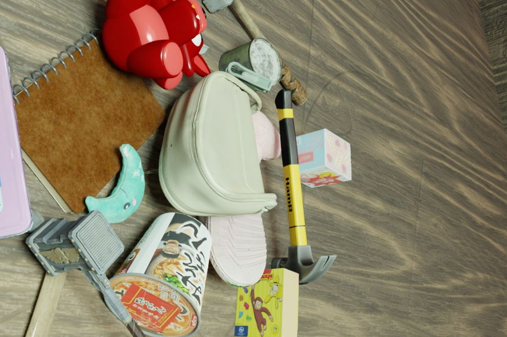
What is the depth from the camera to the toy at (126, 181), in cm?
68.4
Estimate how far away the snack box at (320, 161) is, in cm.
102.1
